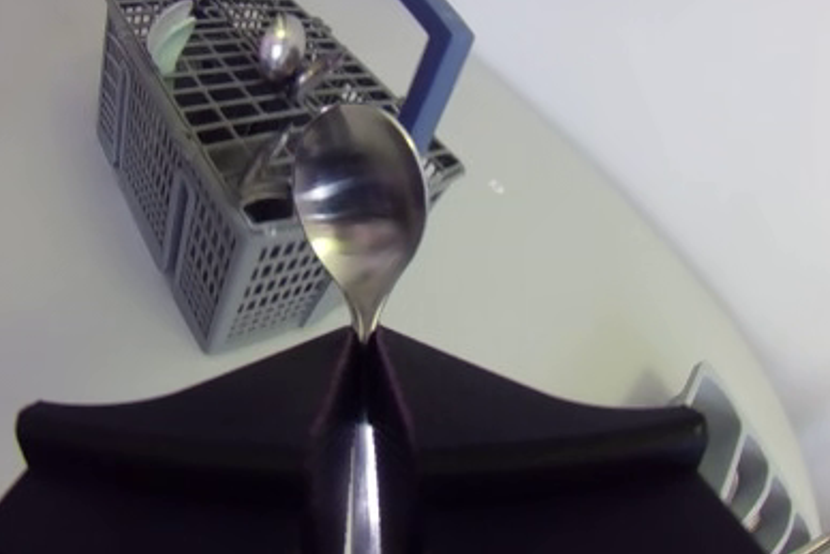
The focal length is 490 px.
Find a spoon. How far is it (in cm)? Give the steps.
Pixel: (358, 247)
Endpoints: (311, 241), (424, 190)
Apparent size = √((424 - 311)² + (241 - 190)²) = 124 px
True size ≈ 2.6 cm
Distance from the camera = focal length × true size / apparent size = 490 × 2.6 / 124 = 10.3 cm
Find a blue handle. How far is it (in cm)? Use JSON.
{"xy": [448, 33], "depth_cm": 17.3}
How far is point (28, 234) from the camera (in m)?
0.257
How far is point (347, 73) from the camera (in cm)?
30.9
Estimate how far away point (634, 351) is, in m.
0.428
